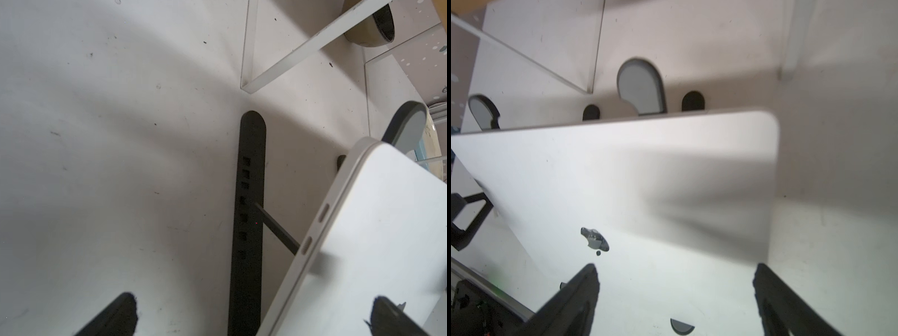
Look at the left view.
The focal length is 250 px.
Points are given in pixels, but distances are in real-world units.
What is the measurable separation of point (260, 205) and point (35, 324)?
150 mm

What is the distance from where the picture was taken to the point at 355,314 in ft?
0.454

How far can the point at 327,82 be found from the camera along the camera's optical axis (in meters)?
0.343

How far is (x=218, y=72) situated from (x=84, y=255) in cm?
16.4

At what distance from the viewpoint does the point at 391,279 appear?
0.144 meters

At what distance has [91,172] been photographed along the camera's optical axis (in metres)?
0.156

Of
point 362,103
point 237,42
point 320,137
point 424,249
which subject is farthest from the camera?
point 362,103

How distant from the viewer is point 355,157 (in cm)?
9.6

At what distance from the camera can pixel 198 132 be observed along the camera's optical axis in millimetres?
202

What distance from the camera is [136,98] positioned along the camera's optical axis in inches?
7.05

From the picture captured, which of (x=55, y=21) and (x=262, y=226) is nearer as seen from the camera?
(x=55, y=21)

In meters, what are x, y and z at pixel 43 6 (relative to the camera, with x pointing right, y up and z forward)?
(-0.102, 0.088, 0.158)

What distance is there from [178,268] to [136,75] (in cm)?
12.7

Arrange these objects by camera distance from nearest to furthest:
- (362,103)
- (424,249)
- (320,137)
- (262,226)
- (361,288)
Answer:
1. (361,288)
2. (424,249)
3. (262,226)
4. (320,137)
5. (362,103)

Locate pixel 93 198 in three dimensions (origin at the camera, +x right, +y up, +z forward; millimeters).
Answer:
(-73, -16, 154)

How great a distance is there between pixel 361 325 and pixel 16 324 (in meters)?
0.184

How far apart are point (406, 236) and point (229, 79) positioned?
0.599 ft

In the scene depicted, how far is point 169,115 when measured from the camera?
191 millimetres

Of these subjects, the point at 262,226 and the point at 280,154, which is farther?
the point at 280,154

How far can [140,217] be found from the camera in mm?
166

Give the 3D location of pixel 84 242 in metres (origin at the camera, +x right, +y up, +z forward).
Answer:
(-0.075, -0.038, 0.148)

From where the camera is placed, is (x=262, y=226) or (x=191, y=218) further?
(x=262, y=226)

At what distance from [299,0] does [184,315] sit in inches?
14.98
